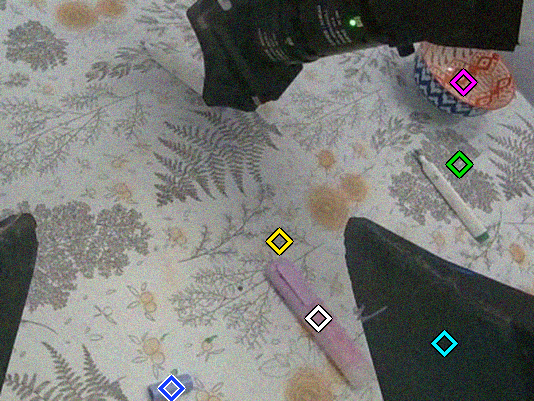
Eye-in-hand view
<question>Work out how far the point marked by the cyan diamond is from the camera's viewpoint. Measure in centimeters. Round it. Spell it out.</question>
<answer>Ten centimetres.</answer>
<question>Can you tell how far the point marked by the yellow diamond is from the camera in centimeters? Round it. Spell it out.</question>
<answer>Forty-seven centimetres.</answer>
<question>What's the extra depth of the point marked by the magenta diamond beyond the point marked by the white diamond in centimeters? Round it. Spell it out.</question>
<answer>Twenty-one centimetres.</answer>
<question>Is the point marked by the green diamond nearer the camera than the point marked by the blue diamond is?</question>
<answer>No.</answer>
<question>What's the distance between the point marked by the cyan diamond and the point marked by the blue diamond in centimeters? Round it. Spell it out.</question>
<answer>Thirty-one centimetres.</answer>
